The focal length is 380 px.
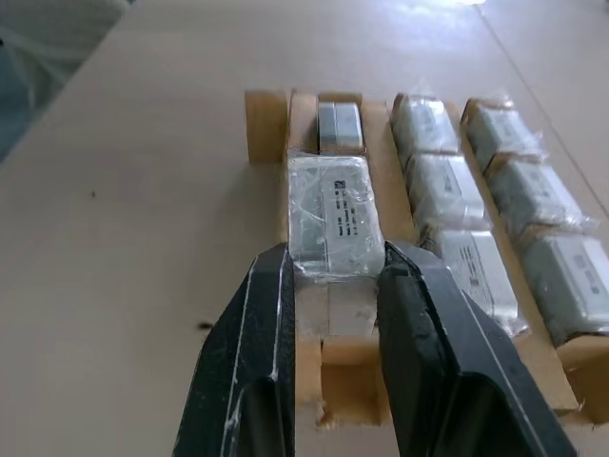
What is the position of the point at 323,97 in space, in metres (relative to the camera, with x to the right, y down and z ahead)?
(0.014, -0.077, 0.224)

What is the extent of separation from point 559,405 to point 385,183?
0.11 m

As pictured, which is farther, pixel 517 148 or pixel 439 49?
pixel 439 49

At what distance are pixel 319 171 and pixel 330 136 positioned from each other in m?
0.09

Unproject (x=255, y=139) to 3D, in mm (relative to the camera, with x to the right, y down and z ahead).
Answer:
(-28, -55, 237)

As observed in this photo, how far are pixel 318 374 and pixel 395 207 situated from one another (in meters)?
0.09

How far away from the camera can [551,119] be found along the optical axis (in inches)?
11.82

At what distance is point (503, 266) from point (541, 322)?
0.03m

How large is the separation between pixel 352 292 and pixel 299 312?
1.6cm

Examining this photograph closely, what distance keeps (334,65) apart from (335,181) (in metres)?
0.27

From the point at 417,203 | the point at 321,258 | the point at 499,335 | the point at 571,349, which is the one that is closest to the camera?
the point at 499,335

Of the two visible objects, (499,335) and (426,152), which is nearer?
(499,335)

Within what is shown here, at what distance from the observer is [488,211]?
0.17 meters

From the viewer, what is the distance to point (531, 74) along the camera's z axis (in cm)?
34.6

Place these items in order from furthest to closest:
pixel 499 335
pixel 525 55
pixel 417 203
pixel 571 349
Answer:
pixel 525 55
pixel 417 203
pixel 571 349
pixel 499 335

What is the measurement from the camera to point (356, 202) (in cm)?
10.4

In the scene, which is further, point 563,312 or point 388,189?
point 388,189

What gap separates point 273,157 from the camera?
0.813 feet

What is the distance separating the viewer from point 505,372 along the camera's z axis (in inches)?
2.25

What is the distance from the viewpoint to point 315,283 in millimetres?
90

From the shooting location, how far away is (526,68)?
1.162ft

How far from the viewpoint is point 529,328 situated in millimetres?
136

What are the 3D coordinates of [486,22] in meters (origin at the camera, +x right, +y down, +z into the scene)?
(0.209, -0.230, 0.419)
